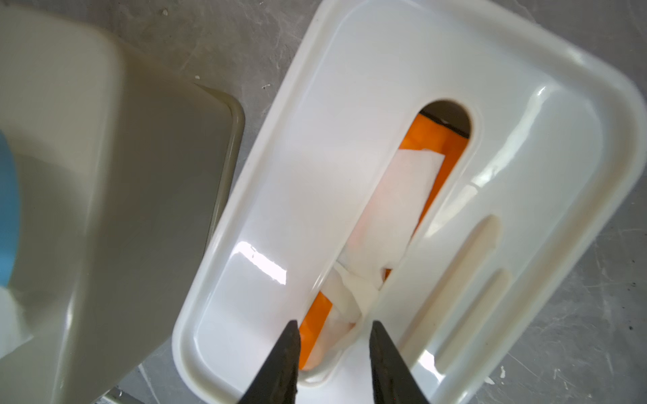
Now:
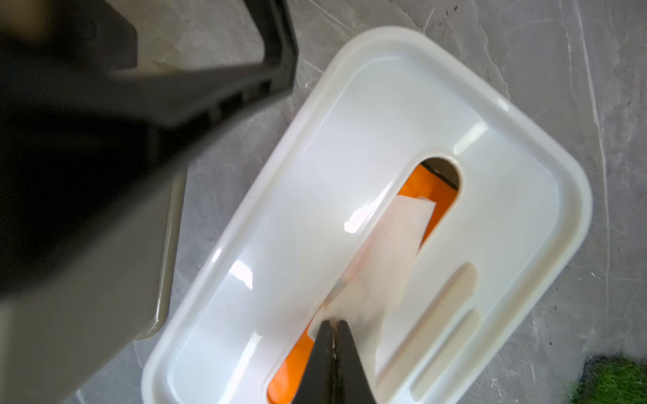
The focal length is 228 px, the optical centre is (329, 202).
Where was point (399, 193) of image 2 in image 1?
[400, 148]
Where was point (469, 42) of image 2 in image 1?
out of view
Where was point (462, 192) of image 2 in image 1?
[474, 138]
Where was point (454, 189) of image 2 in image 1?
[465, 137]
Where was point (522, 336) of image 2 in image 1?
[590, 319]
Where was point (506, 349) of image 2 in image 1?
[569, 334]
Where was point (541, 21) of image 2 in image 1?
out of view
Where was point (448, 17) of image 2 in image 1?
out of view
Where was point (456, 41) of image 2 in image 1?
out of view
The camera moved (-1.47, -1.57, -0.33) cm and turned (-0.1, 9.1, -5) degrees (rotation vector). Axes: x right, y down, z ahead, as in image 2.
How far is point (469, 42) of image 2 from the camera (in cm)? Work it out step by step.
Same point in image 1: out of view, so can't triangulate
Estimated depth ≈ 19.6 cm
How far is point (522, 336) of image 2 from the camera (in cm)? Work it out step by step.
Same point in image 1: (590, 319)
Lens distortion: small, but non-square pixels can throw off triangulation
Estimated depth ≈ 23.4 cm
